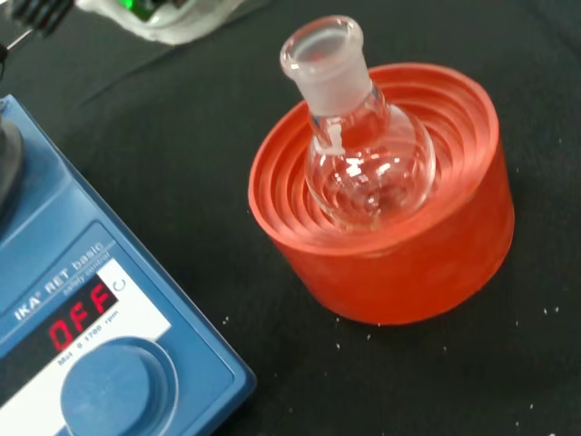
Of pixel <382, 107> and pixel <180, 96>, pixel <382, 107> is higher.
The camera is 187 mm above the table.
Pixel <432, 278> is 23 mm above the table.
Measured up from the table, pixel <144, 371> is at 46 mm.
